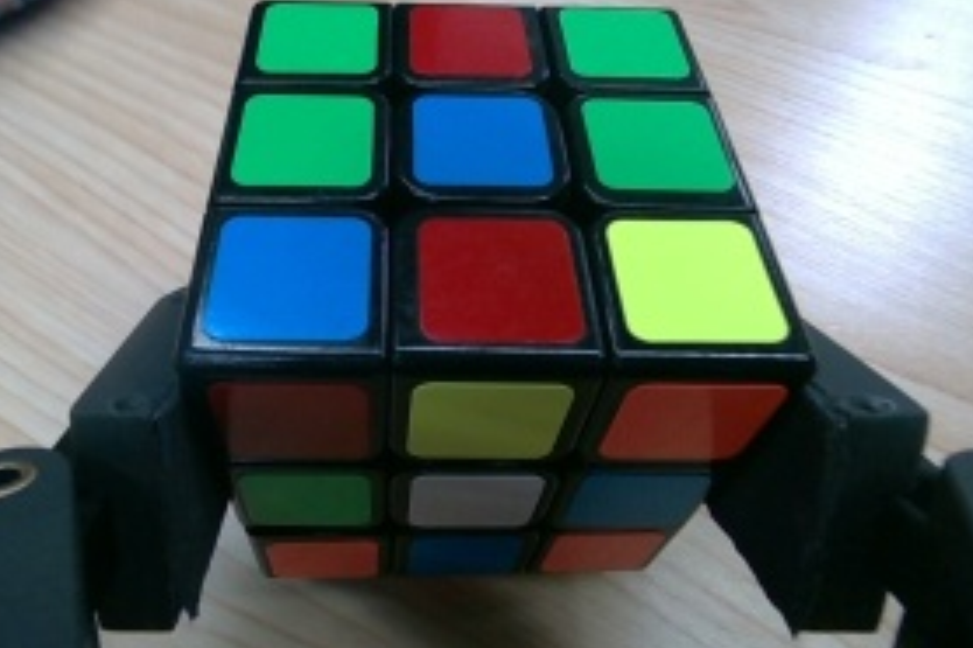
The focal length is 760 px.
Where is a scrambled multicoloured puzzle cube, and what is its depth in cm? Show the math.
Location: (495, 338)
Edges: (190, 288), (785, 288)
Span in the image = 785 − 190 = 595 px
Real span ≈ 5.1 cm
Distance = focal length × real span ÷ span in the image = 760 × 5.1 ÷ 595 = 6.5 cm
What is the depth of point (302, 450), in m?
0.070
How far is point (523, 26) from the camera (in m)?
0.086
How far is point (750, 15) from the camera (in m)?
0.220
